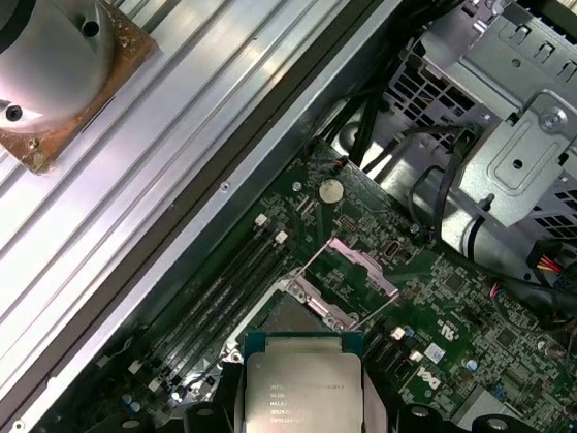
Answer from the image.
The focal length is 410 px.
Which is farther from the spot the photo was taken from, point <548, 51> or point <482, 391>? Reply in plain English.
It's point <482, 391>.

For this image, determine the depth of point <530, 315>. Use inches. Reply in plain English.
12.9 inches or so.

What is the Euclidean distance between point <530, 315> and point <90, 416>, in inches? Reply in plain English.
About 14.1 inches apart.

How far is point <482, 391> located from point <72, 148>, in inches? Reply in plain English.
It comes to 15.6 inches.

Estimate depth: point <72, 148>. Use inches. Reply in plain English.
Maybe 14.1 inches.

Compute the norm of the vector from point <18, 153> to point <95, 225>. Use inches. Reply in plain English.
Roughly 3.6 inches in a straight line.

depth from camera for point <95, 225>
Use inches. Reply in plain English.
14.0 inches or so.

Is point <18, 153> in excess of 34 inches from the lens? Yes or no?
No

